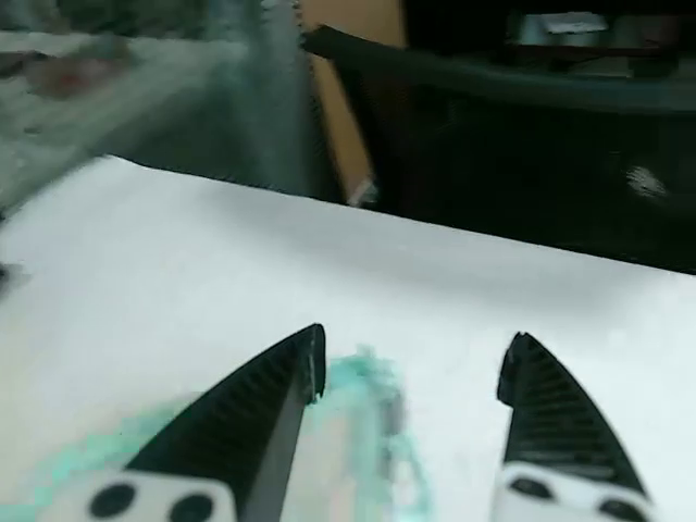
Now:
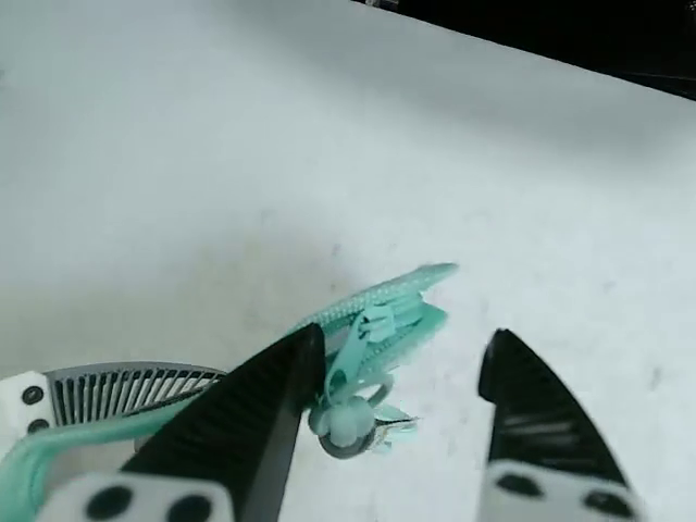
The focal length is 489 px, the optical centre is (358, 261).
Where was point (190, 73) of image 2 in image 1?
[190, 263]
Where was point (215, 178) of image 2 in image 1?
[207, 351]
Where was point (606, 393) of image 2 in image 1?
out of view
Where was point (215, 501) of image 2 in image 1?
on the gripper
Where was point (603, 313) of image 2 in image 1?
hidden
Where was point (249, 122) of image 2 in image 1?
[240, 300]
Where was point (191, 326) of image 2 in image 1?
hidden
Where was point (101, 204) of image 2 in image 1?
[99, 383]
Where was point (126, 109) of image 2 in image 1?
[131, 296]
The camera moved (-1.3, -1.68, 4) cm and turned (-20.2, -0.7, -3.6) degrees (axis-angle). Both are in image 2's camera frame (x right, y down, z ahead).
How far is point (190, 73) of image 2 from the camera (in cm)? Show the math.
In image 1: (190, 263)
Lens distortion: small
Corrected for the turn = (190, 263) rotated by (20.2, 0.7, 3.6) degrees = (191, 72)
Disparity in x = 191 - 190 = 1 px, too small to triangulate
Estimated depth ≈ 46.3 cm
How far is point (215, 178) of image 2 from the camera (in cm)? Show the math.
In image 1: (207, 351)
Lens distortion: small
Corrected for the turn = (207, 351) rotated by (20.2, 0.7, 3.6) degrees = (214, 167)
Disparity in y = 167 - 178 = -11 px
Pixels from centre = 167 - 261 = -94 px
Depth = (focal length · move down - pixels from centre · move ahead) / disparity = (489 · (-1.68) - (-94) · 4) / (-11) = (-821.52 - (-376)) / (-11) = -445.52 / (-11) = 40.5 cm
